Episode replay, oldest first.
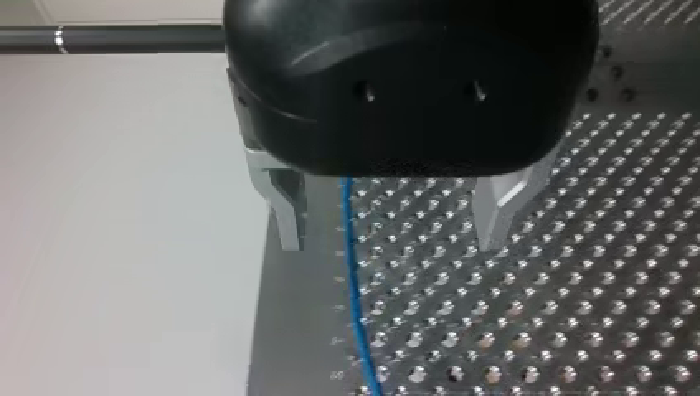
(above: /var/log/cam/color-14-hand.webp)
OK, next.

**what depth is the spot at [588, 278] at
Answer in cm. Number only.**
30.8

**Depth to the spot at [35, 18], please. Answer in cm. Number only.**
171.7

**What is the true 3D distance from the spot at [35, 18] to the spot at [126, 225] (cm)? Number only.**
178.4

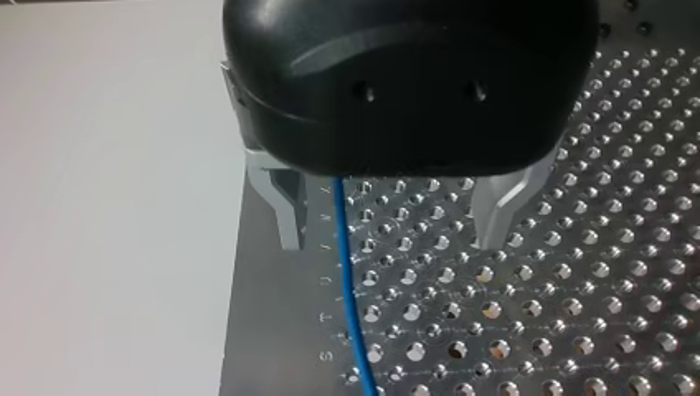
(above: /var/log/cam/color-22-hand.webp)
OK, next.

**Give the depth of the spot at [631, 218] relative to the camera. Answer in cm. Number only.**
28.1

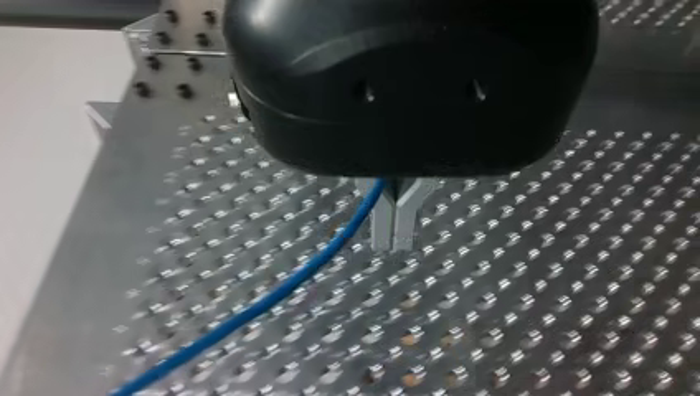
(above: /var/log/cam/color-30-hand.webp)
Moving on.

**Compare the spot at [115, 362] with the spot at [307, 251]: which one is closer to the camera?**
spot at [115, 362]

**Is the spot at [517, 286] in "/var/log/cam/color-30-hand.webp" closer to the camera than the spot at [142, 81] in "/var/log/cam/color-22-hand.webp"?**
yes

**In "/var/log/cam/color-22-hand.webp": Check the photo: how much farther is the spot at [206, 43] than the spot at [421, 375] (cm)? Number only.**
18.1

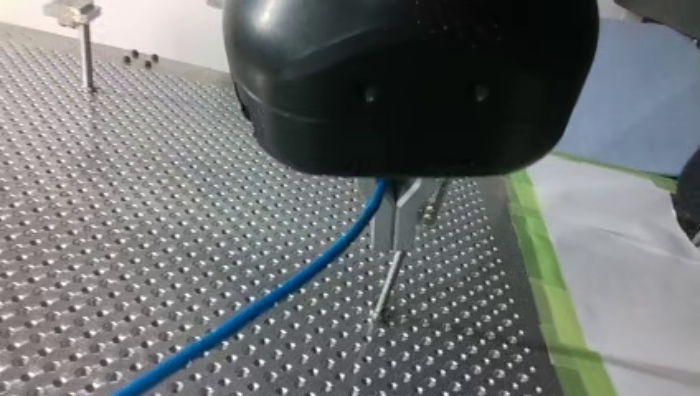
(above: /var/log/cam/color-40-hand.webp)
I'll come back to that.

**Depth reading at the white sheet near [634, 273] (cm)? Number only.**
58.2

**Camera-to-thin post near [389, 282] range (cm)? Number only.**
40.5

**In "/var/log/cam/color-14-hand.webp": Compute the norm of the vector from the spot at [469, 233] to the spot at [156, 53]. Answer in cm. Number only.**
38.8

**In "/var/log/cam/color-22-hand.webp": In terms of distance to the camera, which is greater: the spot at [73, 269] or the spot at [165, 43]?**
spot at [165, 43]

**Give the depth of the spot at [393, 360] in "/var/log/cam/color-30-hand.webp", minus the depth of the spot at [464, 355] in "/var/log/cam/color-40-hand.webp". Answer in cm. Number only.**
-17.2

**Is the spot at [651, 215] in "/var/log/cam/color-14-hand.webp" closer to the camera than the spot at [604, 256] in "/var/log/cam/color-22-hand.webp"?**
no

